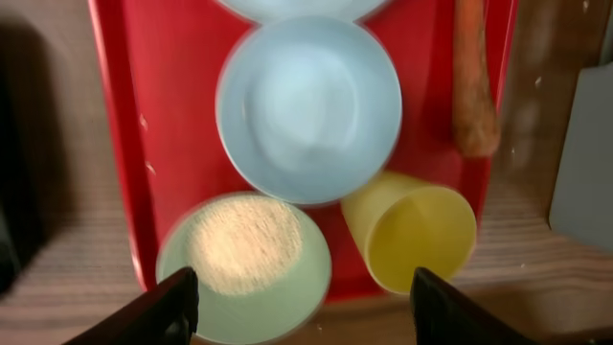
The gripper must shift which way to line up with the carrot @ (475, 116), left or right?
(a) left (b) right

b

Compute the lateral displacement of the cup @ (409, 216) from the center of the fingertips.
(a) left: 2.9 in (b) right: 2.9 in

b

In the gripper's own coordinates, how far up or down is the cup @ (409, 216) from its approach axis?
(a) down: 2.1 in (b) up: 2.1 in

a

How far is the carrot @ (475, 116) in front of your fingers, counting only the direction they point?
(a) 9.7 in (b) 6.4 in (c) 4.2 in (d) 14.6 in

b

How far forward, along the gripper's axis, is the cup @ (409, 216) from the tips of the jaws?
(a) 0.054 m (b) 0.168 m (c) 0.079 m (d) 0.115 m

d

